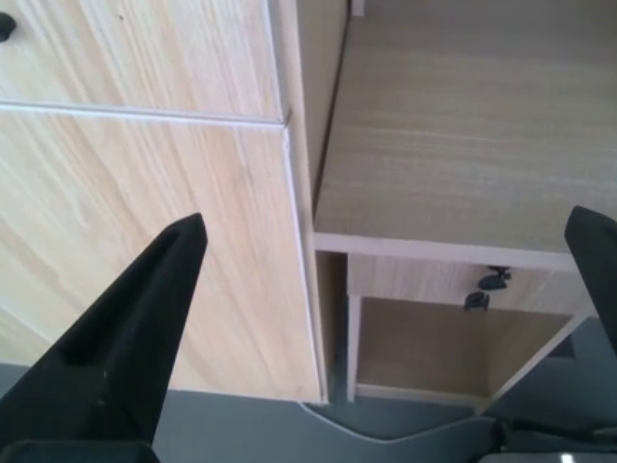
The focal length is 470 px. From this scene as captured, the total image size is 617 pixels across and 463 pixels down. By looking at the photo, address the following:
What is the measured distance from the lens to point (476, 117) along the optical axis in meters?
0.478

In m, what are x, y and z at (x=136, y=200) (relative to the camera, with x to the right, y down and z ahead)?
(-0.149, -0.026, 0.421)

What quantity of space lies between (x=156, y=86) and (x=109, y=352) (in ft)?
0.849

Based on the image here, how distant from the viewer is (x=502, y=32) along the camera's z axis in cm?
56.1

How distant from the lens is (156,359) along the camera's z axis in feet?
0.323

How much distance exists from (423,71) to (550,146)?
0.160 metres

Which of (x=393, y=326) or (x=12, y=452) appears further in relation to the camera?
(x=393, y=326)

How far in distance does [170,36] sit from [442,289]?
1.112ft

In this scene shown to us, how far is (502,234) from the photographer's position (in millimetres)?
396

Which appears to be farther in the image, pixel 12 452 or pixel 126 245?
pixel 126 245

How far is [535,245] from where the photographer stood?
1.272 feet

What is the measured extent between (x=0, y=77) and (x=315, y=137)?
0.224 meters

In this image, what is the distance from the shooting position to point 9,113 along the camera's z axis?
13.90 inches

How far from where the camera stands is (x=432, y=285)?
472 mm

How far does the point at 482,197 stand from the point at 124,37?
0.307 metres

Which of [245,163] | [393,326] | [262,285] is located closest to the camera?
[245,163]

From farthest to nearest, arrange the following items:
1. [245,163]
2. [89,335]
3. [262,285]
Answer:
[262,285]
[245,163]
[89,335]

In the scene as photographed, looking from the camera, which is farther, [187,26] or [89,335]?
[187,26]

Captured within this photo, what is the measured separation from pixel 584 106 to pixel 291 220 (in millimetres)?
339

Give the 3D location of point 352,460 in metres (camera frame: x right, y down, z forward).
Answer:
(0.090, 0.466, 0.935)

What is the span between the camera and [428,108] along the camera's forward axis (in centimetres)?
48.6

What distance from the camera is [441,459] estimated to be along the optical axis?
926 millimetres

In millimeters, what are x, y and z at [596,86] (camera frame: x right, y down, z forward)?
(316, -160, 502)
